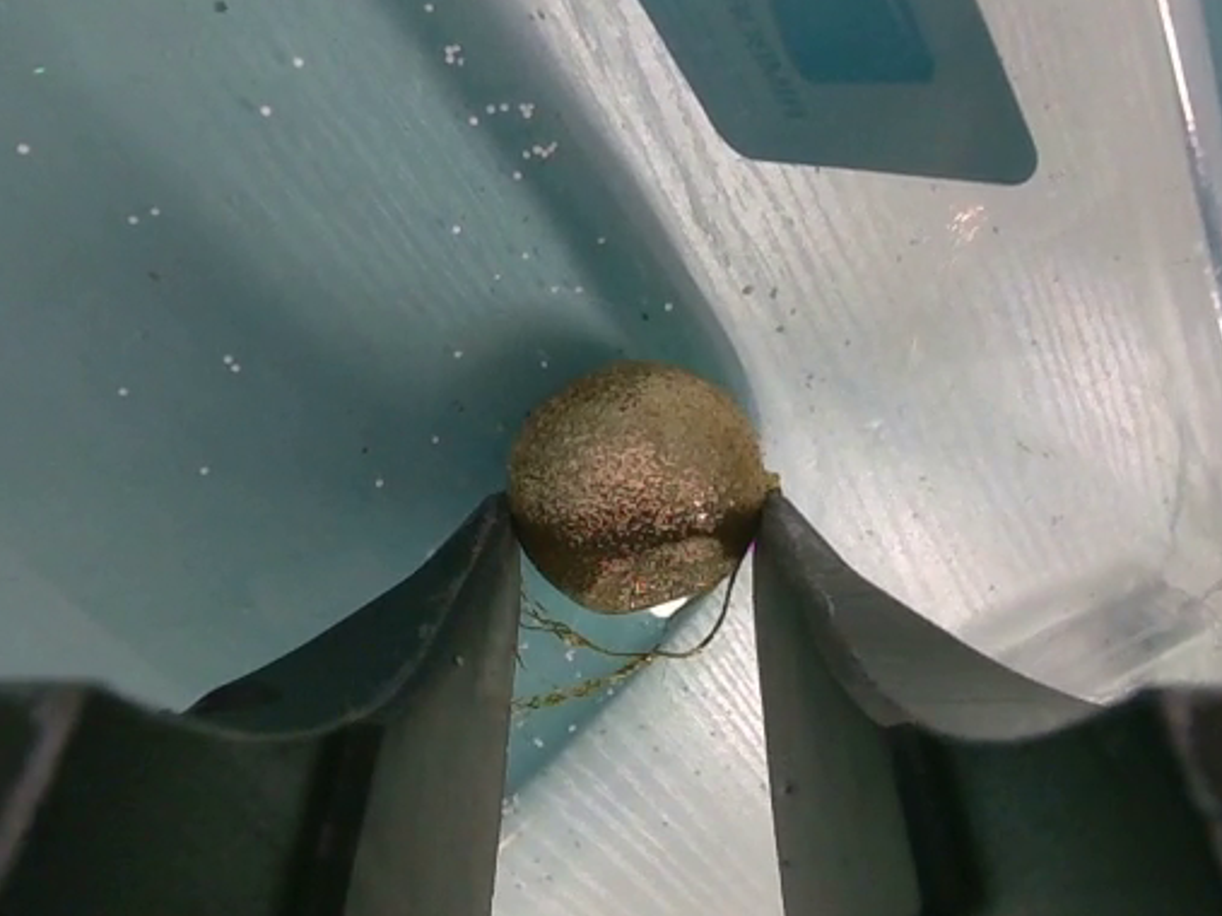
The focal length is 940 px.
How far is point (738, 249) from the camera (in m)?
0.15
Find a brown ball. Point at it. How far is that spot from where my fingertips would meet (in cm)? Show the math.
Where the fingertips would meet: at (642, 517), depth ≈ 14.9 cm
Brown ball: at (637, 480), depth ≈ 13.2 cm
Forward = object depth − fingertip depth = 13.2 − 14.9 = -1.7 cm
Right of the fingertips ≈ 0.0 cm
Down from the fingertips ≈ -0.7 cm
Total distance = √(forward² + right² + down²) = √((-1.7)² + 0.0² + (-0.7)²) = 1.8 cm
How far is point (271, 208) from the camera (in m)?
0.12
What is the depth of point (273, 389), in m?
0.13
